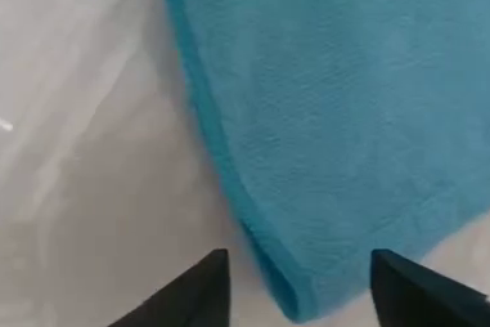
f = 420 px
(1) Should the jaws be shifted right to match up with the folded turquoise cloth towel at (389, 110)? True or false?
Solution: True
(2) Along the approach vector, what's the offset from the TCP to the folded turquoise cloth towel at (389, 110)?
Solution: The forward distance from the fingertips along the gripper's pointing direction to the folded turquoise cloth towel at (389, 110) is 6.3 cm.
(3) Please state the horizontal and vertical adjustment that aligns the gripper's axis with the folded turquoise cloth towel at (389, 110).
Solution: The alignment correction needed for the folded turquoise cloth towel at (389, 110) in the end effector's frame is 3.7 cm to the right and 3.5 cm up.
